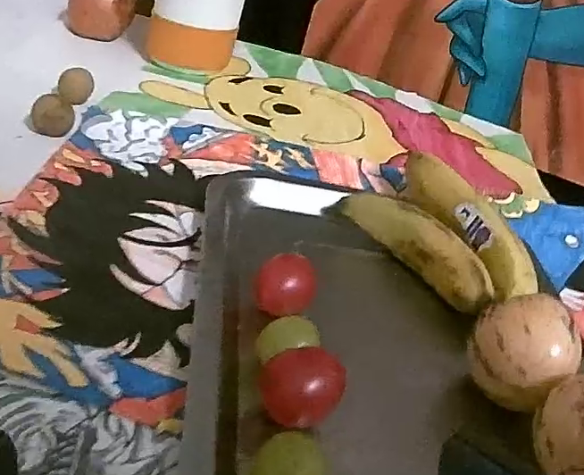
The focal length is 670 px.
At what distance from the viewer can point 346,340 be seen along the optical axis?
1.004 ft

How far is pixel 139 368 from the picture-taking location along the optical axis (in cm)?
25.1

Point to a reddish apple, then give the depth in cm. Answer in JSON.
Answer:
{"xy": [102, 8], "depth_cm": 56.8}

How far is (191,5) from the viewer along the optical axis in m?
0.538

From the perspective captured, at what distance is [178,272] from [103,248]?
0.129ft

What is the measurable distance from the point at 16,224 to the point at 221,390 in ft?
0.464

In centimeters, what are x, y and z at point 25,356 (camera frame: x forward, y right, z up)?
(22.9, -9.9, -4.4)

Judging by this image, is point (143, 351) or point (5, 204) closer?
point (143, 351)

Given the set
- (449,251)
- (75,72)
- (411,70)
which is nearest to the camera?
(449,251)

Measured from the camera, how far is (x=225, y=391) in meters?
0.249

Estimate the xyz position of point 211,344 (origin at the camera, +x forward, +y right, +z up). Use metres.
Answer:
(0.257, -0.032, -0.042)

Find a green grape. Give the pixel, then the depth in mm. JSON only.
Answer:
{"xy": [289, 472], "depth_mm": 205}

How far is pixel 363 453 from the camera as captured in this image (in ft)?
0.813

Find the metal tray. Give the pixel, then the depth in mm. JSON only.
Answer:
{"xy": [213, 283], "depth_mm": 292}

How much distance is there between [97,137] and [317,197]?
14.9 centimetres

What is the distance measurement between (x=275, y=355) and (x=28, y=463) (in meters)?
0.099

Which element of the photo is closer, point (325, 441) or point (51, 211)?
point (325, 441)

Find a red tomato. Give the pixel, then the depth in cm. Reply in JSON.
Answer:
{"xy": [303, 386], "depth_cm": 23.6}

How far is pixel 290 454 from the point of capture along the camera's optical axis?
0.209 m

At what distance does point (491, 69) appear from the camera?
2.786 feet

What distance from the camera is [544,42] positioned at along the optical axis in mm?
820
